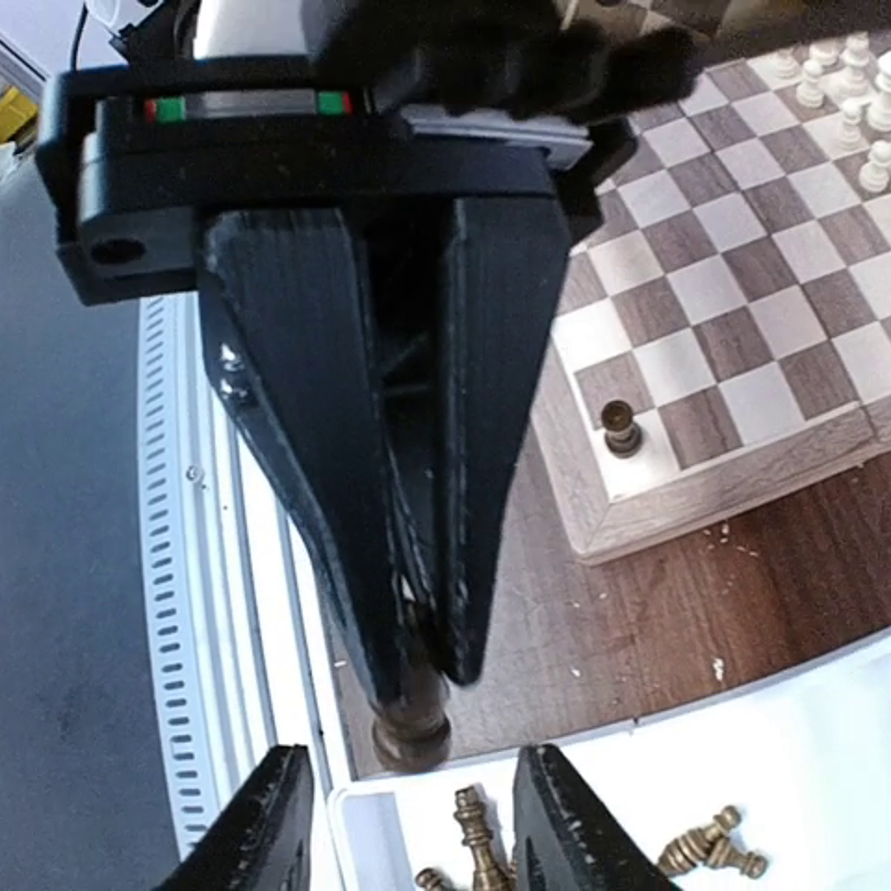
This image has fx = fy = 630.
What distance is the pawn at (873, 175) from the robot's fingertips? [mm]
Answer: 330 millimetres
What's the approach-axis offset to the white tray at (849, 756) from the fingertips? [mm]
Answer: 64 millimetres
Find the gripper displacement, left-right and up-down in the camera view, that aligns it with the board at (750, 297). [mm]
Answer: right by 157 millimetres; up by 45 millimetres
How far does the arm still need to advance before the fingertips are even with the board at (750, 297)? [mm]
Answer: 197 millimetres
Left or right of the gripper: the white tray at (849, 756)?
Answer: right
